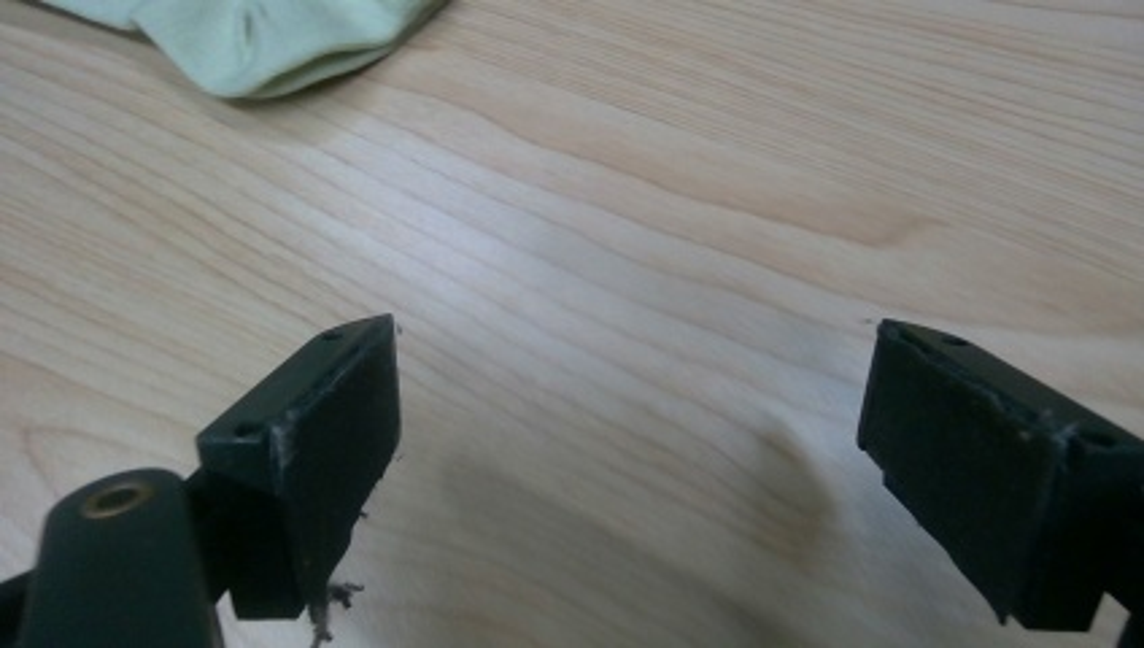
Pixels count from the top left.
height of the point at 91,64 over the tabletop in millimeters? ~0 mm
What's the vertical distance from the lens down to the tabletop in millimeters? ~116 mm
